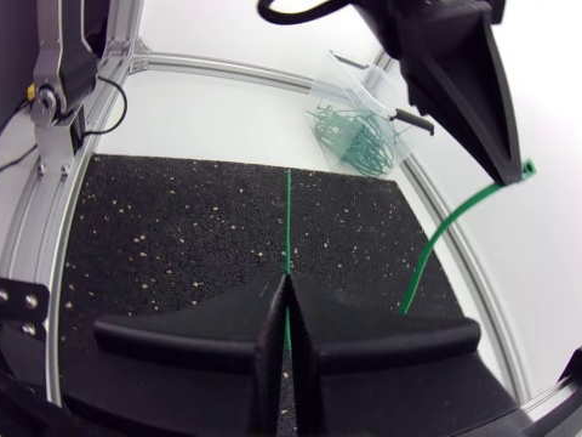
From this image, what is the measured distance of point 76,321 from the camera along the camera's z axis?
20.0 cm

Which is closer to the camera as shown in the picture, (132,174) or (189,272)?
(189,272)

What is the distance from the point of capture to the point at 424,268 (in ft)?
1.46

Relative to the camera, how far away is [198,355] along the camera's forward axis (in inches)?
1.51

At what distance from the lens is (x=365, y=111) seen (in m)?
0.41

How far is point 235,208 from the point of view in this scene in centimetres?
37.2

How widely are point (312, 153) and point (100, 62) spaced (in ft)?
1.75

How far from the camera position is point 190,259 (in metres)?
0.30

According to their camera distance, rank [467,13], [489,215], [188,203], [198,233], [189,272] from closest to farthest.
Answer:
[467,13] < [189,272] < [198,233] < [188,203] < [489,215]

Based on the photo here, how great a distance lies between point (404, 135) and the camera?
520mm

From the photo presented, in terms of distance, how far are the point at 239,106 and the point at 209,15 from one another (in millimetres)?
262

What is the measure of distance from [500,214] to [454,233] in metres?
0.12

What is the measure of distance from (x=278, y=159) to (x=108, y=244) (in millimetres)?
325

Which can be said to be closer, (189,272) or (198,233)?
(189,272)

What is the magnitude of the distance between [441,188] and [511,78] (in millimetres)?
324

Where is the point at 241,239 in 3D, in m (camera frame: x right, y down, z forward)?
(-0.062, 0.027, 0.345)

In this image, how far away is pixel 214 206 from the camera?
0.36 metres

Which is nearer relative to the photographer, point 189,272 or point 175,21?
point 189,272

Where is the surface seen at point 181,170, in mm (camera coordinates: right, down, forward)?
(-159, -68, 375)

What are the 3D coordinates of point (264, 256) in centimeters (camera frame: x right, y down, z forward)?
(-3.2, 4.8, 34.2)

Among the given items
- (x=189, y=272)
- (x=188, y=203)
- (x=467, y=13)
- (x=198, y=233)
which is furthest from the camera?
(x=188, y=203)

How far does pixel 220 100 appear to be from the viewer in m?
0.56

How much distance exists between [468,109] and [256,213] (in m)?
0.31
